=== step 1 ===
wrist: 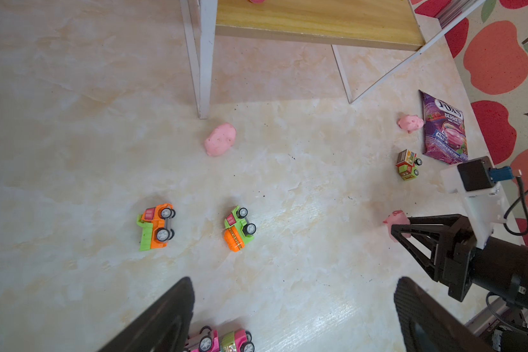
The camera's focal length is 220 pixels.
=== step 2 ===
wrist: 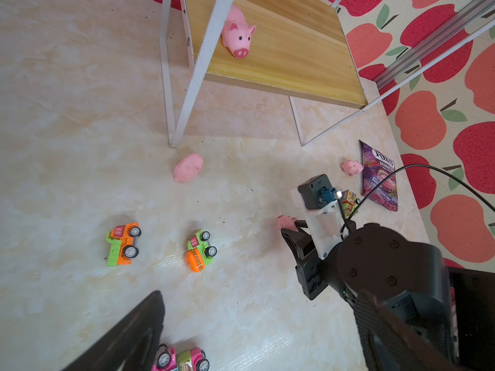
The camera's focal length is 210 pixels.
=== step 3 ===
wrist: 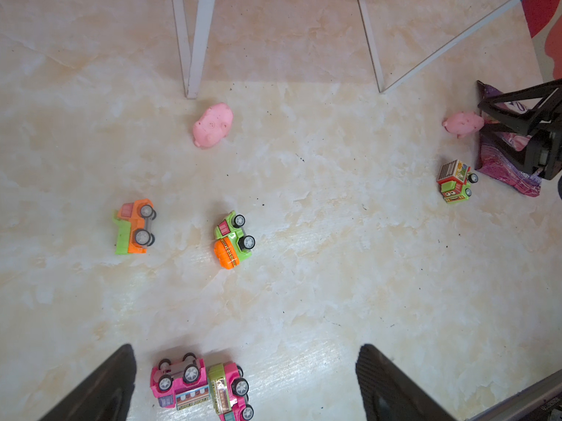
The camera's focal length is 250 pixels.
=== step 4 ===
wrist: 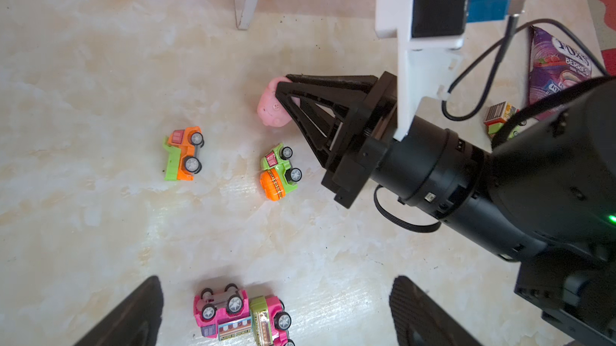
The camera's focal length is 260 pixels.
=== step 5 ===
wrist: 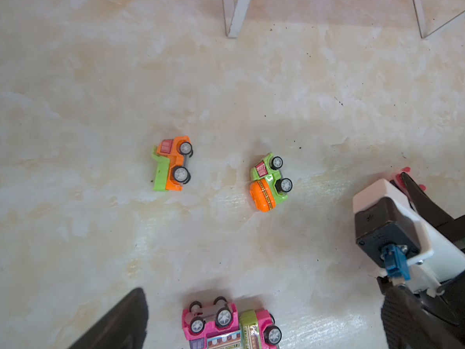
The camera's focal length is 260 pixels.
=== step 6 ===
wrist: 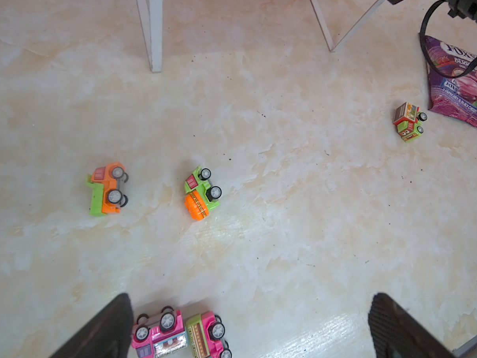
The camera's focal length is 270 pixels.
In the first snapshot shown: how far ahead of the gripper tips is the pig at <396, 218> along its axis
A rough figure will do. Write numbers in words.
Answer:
twenty-one centimetres
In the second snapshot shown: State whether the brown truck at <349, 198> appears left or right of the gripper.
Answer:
right
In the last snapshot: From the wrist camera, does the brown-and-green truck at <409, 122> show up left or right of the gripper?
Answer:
right
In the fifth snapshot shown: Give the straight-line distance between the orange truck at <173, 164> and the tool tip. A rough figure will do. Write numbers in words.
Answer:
seventeen centimetres
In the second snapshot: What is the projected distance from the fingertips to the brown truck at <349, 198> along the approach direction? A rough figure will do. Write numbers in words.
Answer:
thirty-four centimetres
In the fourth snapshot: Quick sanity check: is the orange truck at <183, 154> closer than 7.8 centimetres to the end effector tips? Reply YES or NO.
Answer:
NO
